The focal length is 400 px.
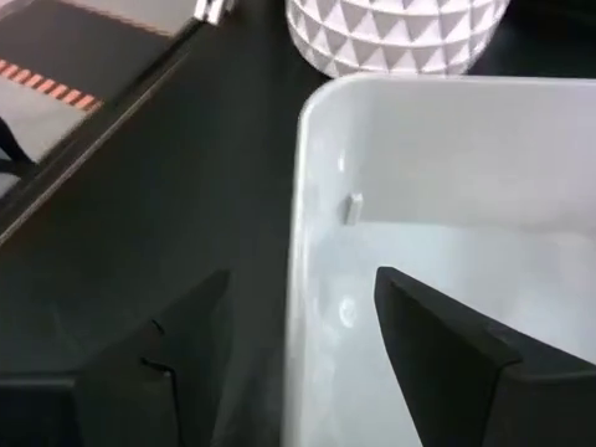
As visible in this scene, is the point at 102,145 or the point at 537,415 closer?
the point at 537,415

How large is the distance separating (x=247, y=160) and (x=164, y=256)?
7.2 cm

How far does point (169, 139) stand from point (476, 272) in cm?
18.1

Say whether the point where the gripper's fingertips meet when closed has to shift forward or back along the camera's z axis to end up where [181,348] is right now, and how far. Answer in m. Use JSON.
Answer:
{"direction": "back", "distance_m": 0.044}

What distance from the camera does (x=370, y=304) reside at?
0.603 ft

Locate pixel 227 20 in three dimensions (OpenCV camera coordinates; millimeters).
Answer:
(-54, -155, 305)

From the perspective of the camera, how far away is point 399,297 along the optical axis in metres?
0.091

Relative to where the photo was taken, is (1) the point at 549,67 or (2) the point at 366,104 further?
(1) the point at 549,67

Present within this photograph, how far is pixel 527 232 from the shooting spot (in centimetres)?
20.6

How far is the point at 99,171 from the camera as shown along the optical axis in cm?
22.2

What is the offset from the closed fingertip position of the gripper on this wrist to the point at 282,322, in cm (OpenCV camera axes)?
(-1.2, 2.6, 6.9)

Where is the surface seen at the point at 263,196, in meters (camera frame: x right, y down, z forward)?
(-0.019, -0.014, 0.216)

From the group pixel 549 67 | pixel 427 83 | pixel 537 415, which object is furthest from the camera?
pixel 549 67

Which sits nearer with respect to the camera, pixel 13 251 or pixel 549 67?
pixel 13 251

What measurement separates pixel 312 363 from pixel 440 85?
0.119 metres

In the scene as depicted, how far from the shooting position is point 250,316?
0.180 metres

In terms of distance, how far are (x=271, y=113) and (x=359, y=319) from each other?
13.9 centimetres

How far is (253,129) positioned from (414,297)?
18.1 cm

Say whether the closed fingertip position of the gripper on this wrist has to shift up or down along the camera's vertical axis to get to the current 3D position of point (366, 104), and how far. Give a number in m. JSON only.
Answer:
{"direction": "up", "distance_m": 0.063}

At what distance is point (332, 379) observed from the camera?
0.546 feet

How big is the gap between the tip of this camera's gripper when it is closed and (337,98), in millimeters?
75

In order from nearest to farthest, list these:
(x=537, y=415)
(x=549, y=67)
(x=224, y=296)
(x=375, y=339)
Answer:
(x=537, y=415) < (x=224, y=296) < (x=375, y=339) < (x=549, y=67)

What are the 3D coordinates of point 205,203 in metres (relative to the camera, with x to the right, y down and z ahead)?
(-0.049, -0.011, 0.213)

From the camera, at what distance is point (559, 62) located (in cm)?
28.2

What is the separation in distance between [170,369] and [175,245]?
0.146 metres

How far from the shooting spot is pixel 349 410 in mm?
160

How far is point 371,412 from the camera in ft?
0.525
